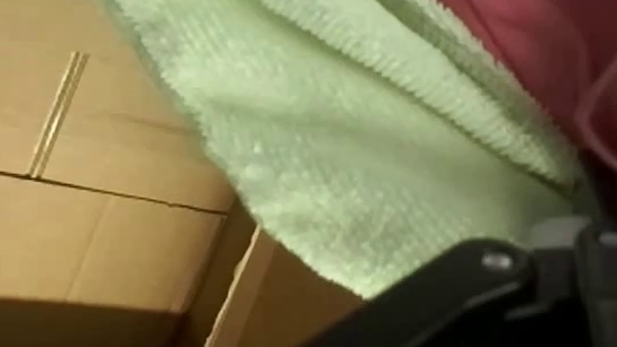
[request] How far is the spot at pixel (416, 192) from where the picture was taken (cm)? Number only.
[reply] 15.5
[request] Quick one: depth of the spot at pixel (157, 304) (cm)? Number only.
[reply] 82.0
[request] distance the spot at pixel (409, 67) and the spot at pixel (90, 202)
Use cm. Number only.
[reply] 63.1
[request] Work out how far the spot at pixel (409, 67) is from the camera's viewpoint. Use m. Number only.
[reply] 0.154
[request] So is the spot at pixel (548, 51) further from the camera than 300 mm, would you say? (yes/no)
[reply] No.
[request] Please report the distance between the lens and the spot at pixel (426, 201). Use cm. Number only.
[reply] 15.5
